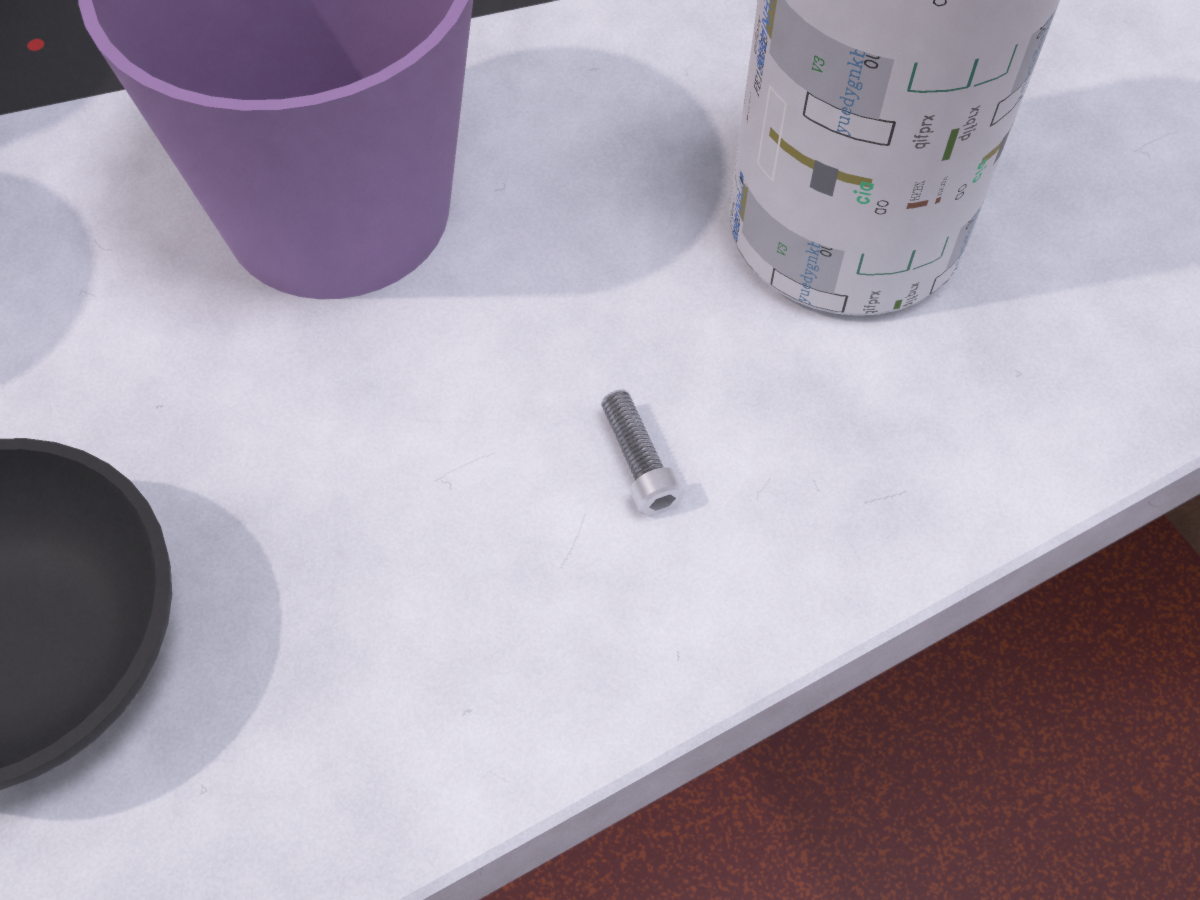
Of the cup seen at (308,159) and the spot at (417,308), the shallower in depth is the cup seen at (308,159).
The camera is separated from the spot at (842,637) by thirty-two centimetres.
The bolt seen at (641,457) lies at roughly thirty-three centimetres from the camera.
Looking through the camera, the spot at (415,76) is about thirty centimetres away.
